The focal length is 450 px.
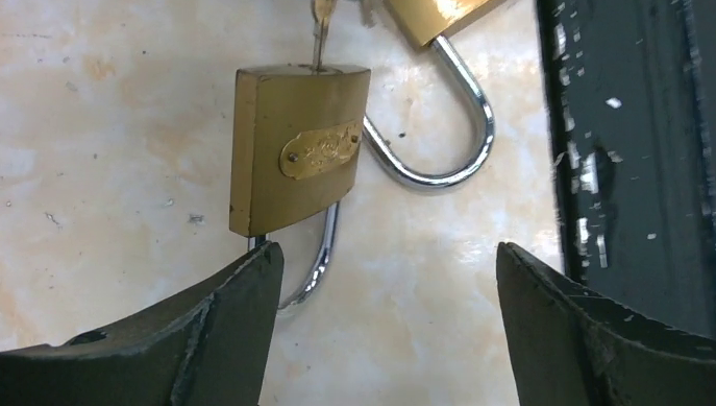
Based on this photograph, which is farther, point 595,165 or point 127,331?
point 595,165

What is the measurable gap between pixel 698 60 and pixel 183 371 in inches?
9.58

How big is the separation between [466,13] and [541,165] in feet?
0.25

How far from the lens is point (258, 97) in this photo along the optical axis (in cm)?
12.5

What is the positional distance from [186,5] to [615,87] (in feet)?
0.68

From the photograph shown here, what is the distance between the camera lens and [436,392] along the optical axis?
0.20 m

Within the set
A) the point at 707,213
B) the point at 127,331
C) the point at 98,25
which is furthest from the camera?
the point at 98,25

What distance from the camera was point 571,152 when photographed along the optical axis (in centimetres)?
20.3

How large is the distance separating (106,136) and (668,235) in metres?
0.26

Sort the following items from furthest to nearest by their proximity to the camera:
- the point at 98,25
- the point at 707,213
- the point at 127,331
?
1. the point at 98,25
2. the point at 707,213
3. the point at 127,331

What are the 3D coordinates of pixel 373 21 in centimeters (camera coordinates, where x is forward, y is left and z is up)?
(21.1, -0.8, 8.6)

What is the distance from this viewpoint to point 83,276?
20.9 centimetres

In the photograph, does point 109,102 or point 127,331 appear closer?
point 127,331

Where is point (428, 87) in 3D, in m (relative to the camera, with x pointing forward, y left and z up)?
(0.208, -0.033, 0.054)

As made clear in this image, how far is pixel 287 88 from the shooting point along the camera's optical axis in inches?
5.14

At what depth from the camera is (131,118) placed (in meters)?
0.21

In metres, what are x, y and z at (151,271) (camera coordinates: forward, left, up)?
(0.208, 0.092, -0.031)

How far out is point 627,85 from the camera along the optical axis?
0.20m

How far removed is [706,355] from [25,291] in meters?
0.25

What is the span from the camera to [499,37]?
209 mm

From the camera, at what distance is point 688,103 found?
0.655ft

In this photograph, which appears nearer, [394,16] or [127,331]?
[127,331]

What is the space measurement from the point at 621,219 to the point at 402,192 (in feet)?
0.33
